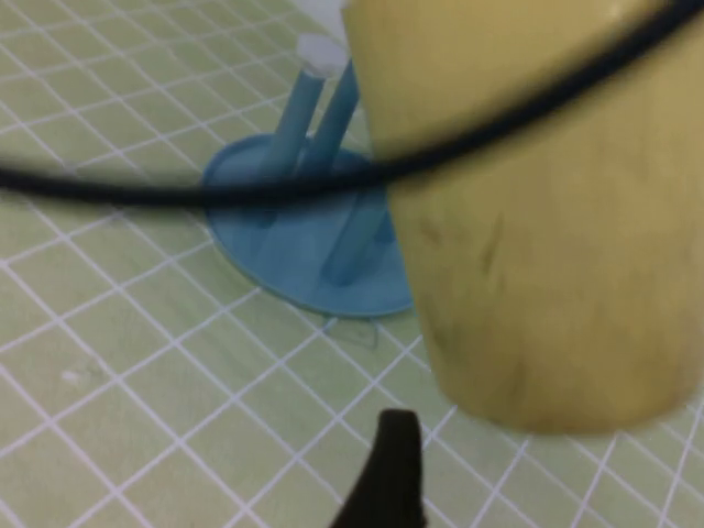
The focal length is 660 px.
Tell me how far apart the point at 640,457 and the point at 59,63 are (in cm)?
47.6

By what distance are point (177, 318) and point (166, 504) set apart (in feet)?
0.342

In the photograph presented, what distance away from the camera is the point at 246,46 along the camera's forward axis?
576mm

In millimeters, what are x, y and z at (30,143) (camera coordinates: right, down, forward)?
(-194, -80, 416)

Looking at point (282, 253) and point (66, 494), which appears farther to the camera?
point (282, 253)

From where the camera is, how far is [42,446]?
0.303m

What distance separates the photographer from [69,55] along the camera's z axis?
48.2 cm

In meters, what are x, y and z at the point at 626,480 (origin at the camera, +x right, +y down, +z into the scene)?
(0.176, 0.130, 0.417)

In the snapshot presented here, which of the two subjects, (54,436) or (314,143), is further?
(314,143)

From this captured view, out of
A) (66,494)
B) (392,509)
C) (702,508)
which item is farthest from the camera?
(702,508)

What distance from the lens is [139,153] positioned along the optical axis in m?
0.444

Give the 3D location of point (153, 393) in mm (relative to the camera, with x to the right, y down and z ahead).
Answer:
(-96, 61, 337)

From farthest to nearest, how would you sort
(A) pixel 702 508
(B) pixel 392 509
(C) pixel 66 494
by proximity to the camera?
(A) pixel 702 508 → (C) pixel 66 494 → (B) pixel 392 509

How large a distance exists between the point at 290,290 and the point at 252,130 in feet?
0.514

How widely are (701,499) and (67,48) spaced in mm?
532

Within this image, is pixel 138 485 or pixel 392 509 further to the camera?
pixel 138 485

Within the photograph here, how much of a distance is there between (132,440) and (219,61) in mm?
341

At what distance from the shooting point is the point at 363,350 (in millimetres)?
404

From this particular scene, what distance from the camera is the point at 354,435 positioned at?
0.363m

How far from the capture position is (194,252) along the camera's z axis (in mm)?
406

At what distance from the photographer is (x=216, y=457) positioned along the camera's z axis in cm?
32.8

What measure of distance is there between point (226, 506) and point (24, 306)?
146 millimetres

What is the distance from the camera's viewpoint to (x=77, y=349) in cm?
33.8
